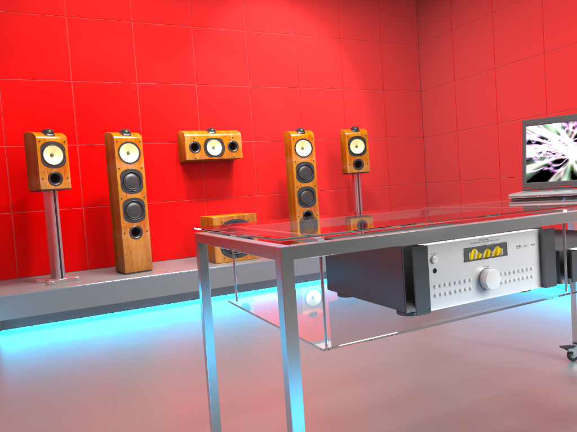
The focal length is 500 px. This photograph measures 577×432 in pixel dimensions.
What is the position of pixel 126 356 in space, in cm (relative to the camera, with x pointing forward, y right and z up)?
(250, -81, -70)

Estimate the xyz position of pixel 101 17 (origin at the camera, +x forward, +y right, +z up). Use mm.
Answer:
(4012, -1500, 1595)

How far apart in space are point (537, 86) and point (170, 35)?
3.11 metres

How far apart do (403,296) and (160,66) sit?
3715 millimetres

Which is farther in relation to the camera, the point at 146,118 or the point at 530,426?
the point at 146,118

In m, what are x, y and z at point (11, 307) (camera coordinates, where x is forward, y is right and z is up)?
(3.07, -1.70, -0.57)

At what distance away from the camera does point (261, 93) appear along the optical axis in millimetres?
4621

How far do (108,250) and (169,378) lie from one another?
2174 mm

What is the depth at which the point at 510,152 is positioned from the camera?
446 cm

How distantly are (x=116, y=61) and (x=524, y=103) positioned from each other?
3.45 metres

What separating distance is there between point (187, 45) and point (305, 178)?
5.05 feet

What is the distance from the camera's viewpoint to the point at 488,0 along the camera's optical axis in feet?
14.9

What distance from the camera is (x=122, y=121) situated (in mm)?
4094

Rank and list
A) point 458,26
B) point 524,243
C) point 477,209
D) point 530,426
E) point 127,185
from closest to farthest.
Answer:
point 524,243
point 477,209
point 530,426
point 127,185
point 458,26

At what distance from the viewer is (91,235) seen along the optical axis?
400 centimetres

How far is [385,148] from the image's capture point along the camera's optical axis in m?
5.24

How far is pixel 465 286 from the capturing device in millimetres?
1099

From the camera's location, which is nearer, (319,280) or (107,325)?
(107,325)

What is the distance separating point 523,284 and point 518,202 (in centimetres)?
36

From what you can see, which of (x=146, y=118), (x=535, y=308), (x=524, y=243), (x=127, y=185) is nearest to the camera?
(x=524, y=243)

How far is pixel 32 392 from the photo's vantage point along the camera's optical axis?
2101mm

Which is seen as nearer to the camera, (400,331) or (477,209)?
(400,331)

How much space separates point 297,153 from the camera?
4220 millimetres
